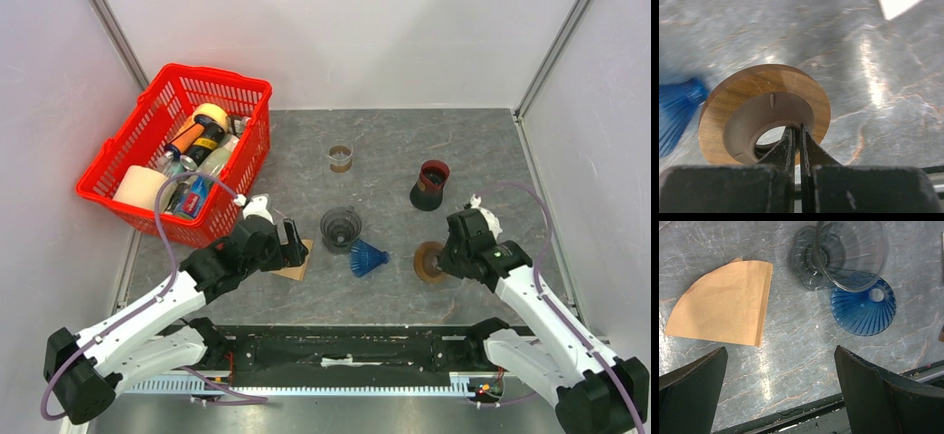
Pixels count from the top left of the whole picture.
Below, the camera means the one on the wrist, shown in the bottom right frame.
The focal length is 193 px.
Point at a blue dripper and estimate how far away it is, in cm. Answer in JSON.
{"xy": [862, 310], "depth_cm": 32.5}
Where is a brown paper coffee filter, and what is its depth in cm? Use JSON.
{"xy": [722, 301], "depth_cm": 24.0}
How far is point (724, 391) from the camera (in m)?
0.26
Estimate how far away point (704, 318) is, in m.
0.23
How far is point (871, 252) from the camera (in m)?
0.25
